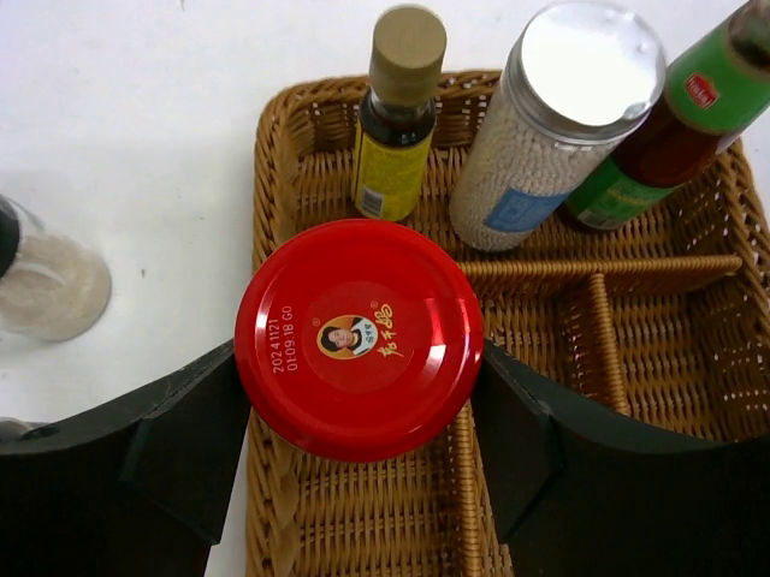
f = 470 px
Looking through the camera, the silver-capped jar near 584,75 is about 0.175 metres away.
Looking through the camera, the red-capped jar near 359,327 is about 0.125 metres away.
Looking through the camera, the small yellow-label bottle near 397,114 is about 0.206 metres away.
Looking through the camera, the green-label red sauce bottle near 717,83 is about 0.181 metres away.
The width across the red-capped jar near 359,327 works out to 0.064 metres.
